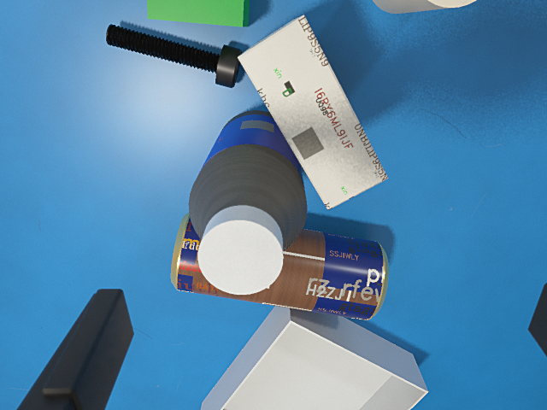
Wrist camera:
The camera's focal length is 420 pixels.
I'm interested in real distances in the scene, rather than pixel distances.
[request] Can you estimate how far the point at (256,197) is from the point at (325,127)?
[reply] 4.0 cm
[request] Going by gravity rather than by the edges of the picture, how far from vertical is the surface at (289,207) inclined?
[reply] 25 degrees
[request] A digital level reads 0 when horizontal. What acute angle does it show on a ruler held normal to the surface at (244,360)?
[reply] 0 degrees
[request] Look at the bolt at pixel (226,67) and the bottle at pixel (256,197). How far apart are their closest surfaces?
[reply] 1.7 cm
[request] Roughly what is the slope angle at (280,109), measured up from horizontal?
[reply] 0 degrees
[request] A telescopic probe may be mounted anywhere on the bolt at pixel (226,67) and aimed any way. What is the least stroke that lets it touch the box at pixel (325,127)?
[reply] 0.6 cm
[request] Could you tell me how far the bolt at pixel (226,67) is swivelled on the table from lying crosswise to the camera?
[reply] 15 degrees
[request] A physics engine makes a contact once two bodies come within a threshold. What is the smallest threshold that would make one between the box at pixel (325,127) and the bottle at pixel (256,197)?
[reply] 0.5 cm
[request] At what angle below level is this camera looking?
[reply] 67 degrees
